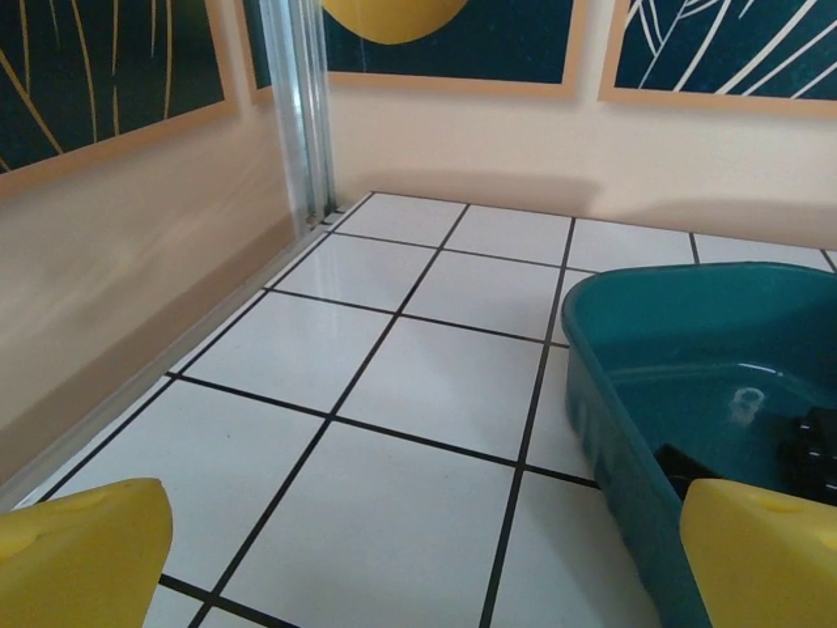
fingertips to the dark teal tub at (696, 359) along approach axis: 0.180 m
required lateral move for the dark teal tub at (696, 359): right
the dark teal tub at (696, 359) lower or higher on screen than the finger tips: higher
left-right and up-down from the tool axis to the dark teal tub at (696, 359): 0.155 m to the right; 0.077 m down
